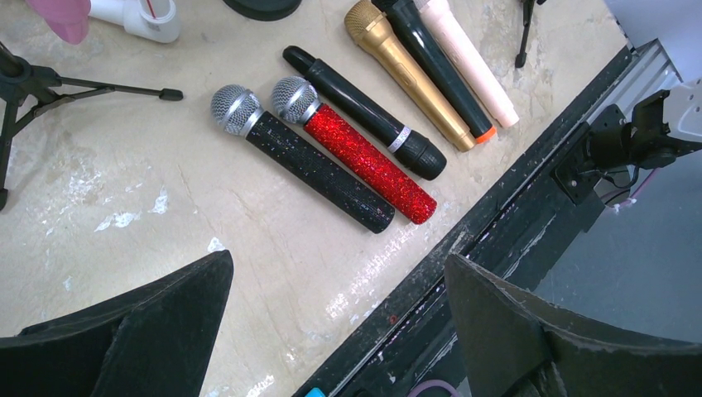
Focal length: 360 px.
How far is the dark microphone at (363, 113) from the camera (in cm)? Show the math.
Real span: about 23.6 cm
Opposite edges: (283, 53), (441, 171)
Apparent span = sqrt((441 - 283)^2 + (171 - 53)^2) = 197 px
Depth = focal length * real span / apparent span = 360 * 23.6 / 197 = 43.1 cm
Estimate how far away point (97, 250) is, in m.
0.344
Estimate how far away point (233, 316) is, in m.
0.380
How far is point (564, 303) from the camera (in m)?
0.525
